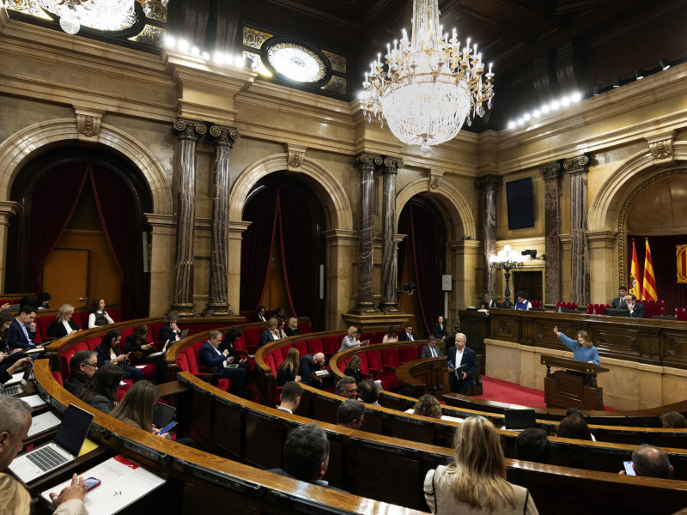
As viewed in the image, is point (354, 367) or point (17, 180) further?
point (17, 180)

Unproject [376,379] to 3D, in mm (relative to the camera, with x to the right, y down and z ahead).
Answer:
(486, 1799, 6289)

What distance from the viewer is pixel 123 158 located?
8.36 meters

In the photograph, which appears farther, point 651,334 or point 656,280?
point 656,280

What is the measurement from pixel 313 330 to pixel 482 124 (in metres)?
7.30

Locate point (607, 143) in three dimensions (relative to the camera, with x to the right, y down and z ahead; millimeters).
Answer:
(5711, -2461, 9250)

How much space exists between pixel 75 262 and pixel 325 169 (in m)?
5.58

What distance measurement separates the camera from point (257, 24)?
9.58 metres

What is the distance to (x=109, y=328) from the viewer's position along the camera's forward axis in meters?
5.78

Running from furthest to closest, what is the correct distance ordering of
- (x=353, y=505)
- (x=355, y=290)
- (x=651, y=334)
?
1. (x=355, y=290)
2. (x=651, y=334)
3. (x=353, y=505)

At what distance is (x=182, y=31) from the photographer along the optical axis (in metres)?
8.43

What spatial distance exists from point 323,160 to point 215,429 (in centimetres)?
765

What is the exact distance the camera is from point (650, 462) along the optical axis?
2.06 metres

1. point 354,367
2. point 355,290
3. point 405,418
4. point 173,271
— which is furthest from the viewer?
point 355,290

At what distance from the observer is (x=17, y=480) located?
134 cm

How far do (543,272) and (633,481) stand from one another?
31.5 feet

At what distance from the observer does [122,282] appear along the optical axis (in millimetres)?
8500

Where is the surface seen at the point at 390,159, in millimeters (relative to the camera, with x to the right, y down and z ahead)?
(1120, -2353, 10234)

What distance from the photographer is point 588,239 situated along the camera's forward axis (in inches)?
376

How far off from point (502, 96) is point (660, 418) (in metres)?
10.2

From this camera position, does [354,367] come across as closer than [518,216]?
Yes

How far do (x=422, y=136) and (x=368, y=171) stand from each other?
139 inches

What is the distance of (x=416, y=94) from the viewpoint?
6094 mm
